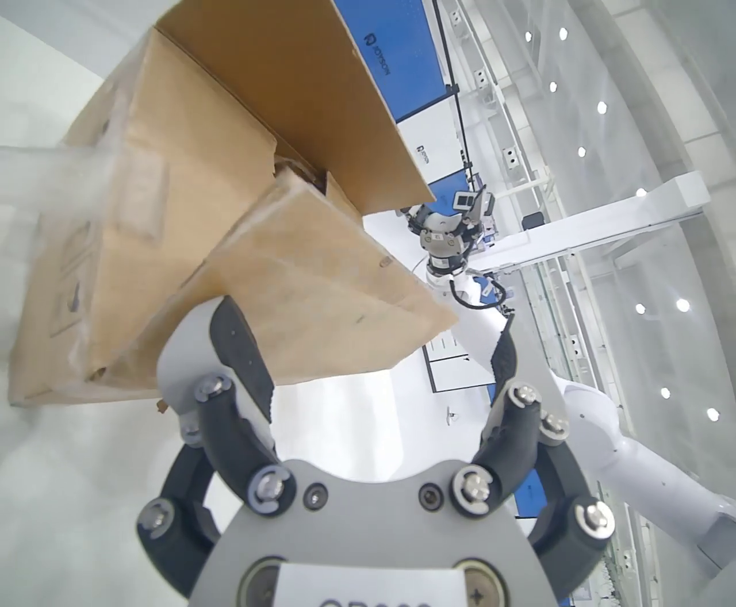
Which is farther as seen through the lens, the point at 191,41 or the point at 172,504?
the point at 191,41

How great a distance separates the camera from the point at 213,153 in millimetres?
174

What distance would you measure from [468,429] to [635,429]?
4.25 meters

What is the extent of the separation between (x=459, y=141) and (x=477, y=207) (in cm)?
333.5

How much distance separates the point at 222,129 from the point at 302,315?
151 millimetres

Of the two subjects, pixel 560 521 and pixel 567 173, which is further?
pixel 567 173

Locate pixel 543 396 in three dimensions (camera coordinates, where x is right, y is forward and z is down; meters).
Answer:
(0.052, 0.083, 0.029)

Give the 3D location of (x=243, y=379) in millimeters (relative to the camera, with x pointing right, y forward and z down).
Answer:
(-42, 88, 25)

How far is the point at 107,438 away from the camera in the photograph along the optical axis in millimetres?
220

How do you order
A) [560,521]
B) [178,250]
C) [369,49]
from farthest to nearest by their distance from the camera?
[369,49] > [178,250] > [560,521]

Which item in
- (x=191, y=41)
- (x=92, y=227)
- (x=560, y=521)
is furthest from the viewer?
(x=191, y=41)

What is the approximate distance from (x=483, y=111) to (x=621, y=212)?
3121 millimetres

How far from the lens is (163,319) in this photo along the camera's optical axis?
0.10 m

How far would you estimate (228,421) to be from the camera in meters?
0.07

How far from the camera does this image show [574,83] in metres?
4.80

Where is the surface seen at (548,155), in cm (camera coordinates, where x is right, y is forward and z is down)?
(344.3, 522.3, -291.8)

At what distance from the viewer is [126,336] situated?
0.12m

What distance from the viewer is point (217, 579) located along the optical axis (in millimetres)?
46

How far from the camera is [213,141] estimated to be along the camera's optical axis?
0.578 ft

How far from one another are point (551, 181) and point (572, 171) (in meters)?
0.43

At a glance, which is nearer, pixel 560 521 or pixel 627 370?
pixel 560 521

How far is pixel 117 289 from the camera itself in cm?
11.6

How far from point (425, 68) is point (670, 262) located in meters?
5.62
